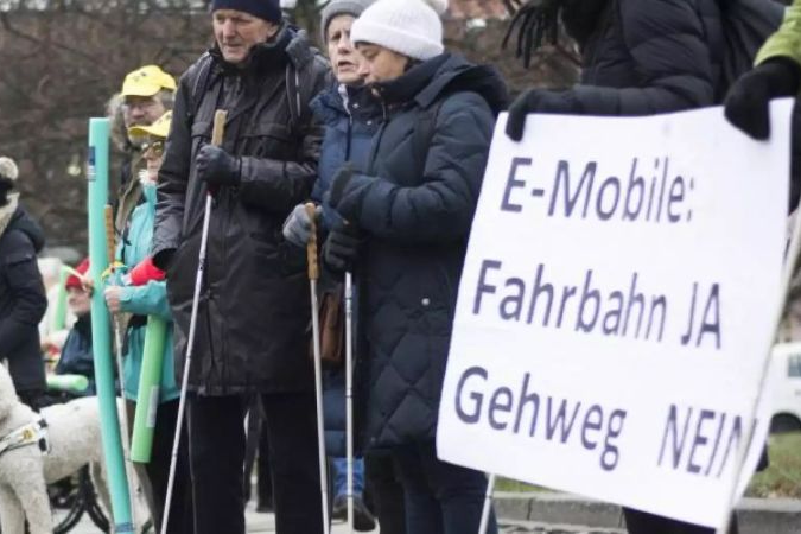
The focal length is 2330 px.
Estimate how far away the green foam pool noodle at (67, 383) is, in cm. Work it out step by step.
Endpoints: (46, 381), (89, 384)
True span ≈ 25.4 cm
Span in the image = √((89 - 46)² + (384 - 381)²) = 43 px
Distance from the camera = focal length × true span / span in the image = 2330 × 25.4 / 43 = 1376.3 cm
